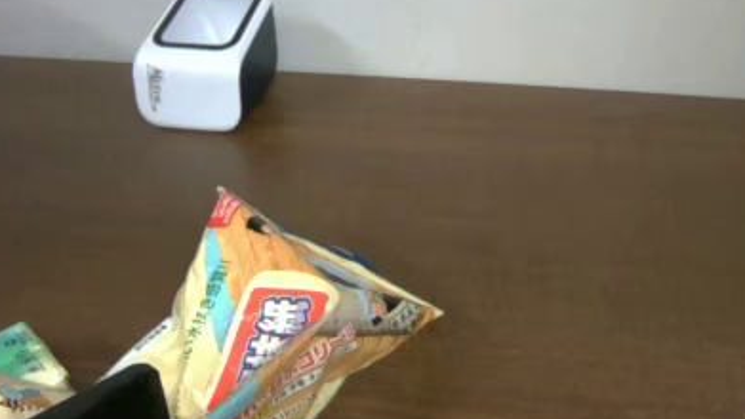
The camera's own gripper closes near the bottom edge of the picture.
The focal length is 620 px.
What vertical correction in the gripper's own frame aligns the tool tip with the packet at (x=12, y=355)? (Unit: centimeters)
down 11.3

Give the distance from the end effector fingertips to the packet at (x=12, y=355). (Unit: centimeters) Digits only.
26.7

